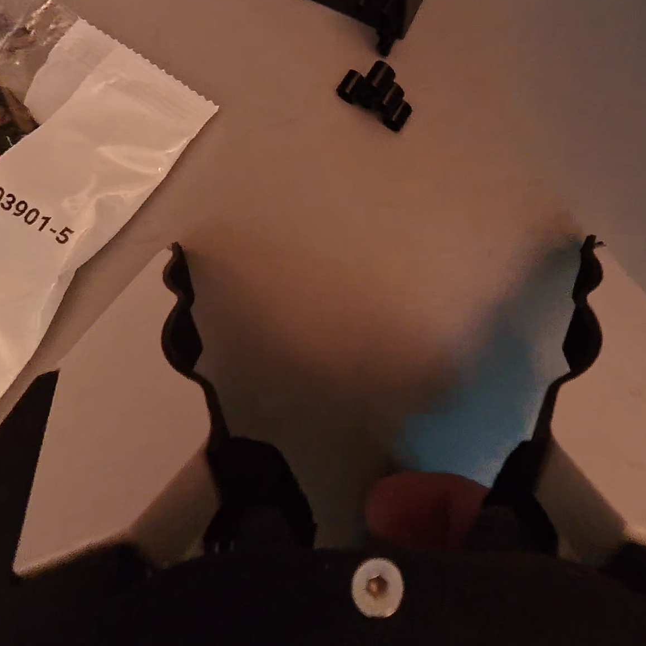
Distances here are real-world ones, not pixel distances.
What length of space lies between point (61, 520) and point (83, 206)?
0.339ft

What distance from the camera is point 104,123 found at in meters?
0.146

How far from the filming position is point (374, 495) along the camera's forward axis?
5.61 inches

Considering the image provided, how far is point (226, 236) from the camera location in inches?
5.96

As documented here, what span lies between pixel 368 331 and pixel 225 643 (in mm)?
102

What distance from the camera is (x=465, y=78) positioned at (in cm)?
14.1

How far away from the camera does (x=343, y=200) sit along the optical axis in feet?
0.481

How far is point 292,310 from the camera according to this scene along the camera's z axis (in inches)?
5.84

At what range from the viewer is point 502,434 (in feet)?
0.458

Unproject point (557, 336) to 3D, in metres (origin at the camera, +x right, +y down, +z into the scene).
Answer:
(0.076, 0.004, 0.137)

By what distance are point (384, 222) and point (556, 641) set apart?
0.390ft

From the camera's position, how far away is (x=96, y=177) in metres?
0.143

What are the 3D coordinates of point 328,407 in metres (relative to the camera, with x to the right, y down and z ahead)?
(0.003, 0.026, 0.147)

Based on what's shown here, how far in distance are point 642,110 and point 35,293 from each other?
202 mm

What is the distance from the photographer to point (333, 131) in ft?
0.483

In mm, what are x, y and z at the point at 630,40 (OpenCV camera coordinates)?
(107, -99, 134)
